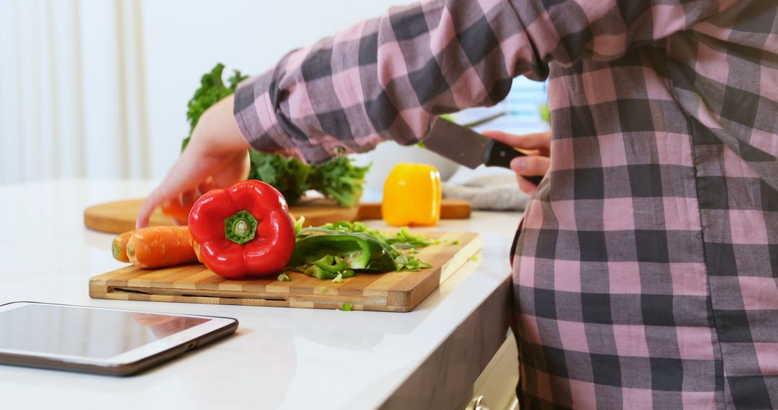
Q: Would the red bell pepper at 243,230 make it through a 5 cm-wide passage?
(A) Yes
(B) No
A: B
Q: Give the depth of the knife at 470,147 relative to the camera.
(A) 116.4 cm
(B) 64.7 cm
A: A
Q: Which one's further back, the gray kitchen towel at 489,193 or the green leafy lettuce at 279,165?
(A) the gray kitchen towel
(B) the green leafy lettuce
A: A
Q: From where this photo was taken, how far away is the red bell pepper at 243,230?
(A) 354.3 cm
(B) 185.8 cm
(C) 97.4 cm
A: C
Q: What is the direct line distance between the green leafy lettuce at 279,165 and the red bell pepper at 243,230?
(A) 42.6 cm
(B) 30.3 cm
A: A
